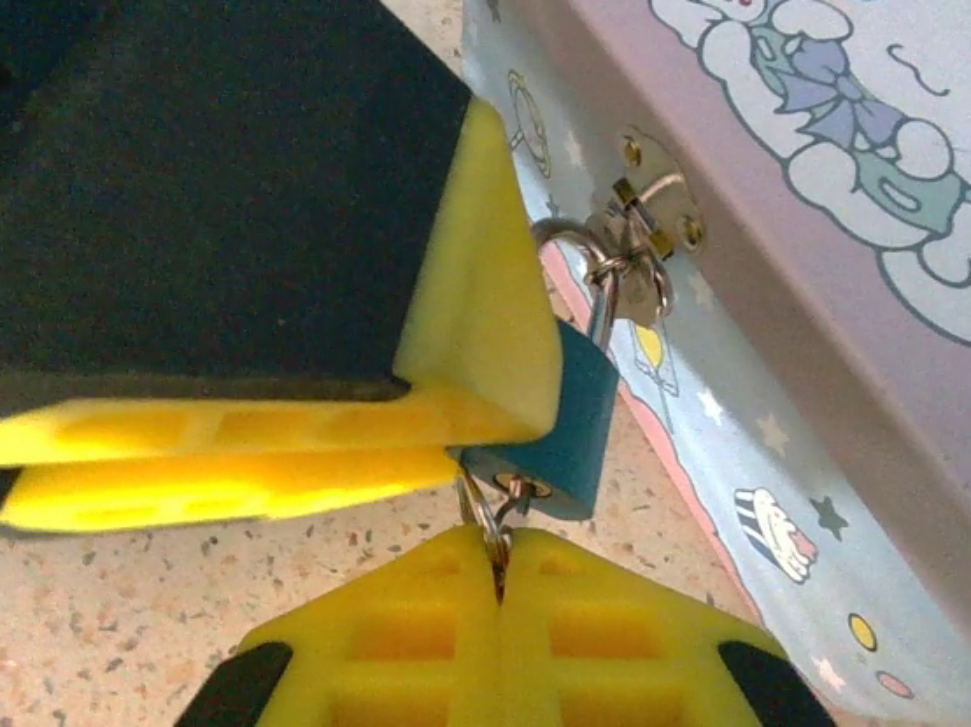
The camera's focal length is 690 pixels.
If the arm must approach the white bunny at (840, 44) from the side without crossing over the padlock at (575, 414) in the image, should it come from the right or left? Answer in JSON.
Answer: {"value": "right"}
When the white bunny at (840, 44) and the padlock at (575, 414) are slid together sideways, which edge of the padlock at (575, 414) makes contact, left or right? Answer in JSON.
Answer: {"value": "right"}
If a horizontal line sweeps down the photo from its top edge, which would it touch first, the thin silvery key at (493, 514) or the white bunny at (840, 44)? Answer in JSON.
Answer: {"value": "the white bunny"}
